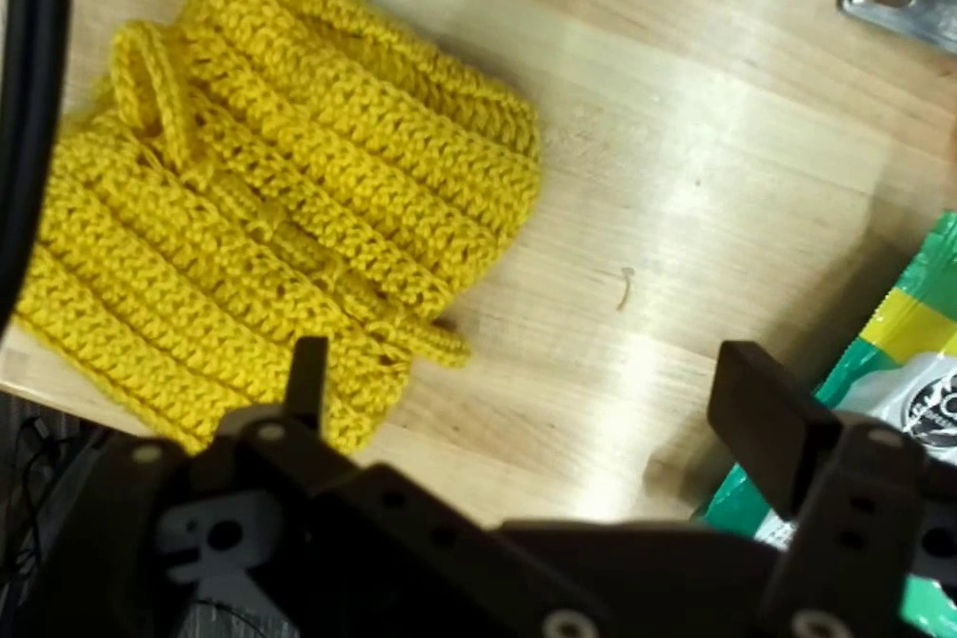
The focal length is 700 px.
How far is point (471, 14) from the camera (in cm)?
25.5
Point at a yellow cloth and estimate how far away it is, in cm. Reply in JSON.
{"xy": [296, 168], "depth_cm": 26.2}
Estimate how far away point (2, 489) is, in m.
1.464
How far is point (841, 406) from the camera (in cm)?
26.3
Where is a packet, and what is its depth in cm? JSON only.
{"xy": [918, 374], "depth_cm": 24.4}
